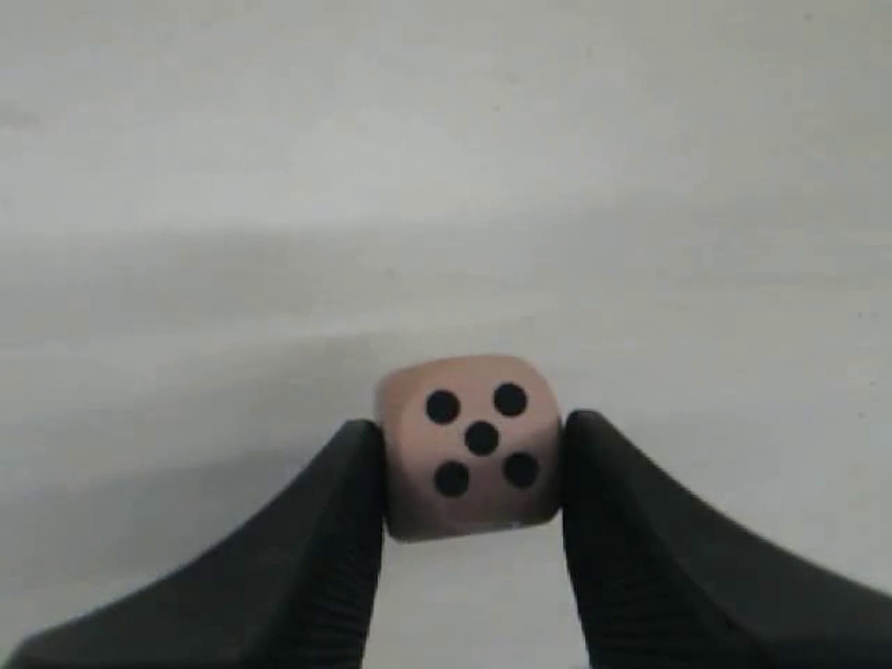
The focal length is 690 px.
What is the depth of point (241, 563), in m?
0.072
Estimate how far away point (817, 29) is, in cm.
23.0
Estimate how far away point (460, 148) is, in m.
0.202
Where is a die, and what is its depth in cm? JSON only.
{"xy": [471, 421], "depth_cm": 11.5}
